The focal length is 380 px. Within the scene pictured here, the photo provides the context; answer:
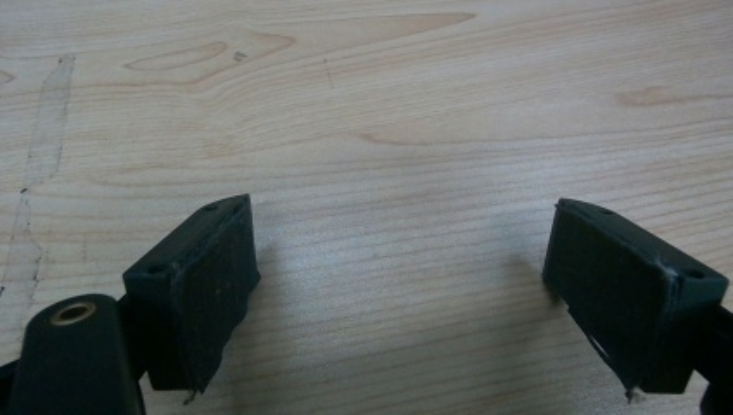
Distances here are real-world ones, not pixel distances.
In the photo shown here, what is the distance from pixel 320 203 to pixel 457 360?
5.3cm

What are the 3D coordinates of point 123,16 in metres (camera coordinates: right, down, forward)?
(-0.103, -0.081, 0.158)

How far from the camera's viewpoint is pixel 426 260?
89 millimetres

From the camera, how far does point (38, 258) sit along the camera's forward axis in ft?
0.282

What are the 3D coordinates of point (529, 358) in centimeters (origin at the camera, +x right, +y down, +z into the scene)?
(3.1, 2.8, 7.0)

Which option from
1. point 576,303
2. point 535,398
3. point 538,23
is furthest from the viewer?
point 538,23

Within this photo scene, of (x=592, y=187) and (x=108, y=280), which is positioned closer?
(x=108, y=280)

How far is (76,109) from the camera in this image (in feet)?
0.429

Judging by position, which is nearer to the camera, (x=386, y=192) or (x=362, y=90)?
(x=386, y=192)

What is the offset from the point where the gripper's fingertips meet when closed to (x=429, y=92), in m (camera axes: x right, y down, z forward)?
(0.014, -0.050, 0.026)

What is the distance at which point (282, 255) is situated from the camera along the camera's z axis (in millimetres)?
89

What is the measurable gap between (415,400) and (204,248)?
4.8 centimetres

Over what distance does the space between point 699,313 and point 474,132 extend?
79 mm

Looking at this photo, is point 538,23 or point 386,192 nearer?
point 386,192

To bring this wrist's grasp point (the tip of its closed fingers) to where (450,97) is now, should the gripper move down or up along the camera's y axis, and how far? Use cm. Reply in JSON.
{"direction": "up", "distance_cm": 4.8}

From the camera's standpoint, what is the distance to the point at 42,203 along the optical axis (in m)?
0.100

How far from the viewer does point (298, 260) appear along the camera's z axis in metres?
0.088

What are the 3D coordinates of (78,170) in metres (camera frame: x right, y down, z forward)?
(-0.085, -0.011, 0.110)

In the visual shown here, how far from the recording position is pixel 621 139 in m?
0.124

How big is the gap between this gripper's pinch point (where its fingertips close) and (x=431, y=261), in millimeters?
27

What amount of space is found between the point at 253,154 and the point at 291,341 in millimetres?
65

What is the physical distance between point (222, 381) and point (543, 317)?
0.079 meters

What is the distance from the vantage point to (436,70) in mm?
146

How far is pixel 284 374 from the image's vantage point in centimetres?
6.7

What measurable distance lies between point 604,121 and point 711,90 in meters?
0.051

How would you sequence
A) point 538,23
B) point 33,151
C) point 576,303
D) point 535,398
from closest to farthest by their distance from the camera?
point 535,398 → point 576,303 → point 33,151 → point 538,23

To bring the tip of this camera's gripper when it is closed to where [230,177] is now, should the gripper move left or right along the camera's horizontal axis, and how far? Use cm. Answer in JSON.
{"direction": "left", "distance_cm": 4.6}
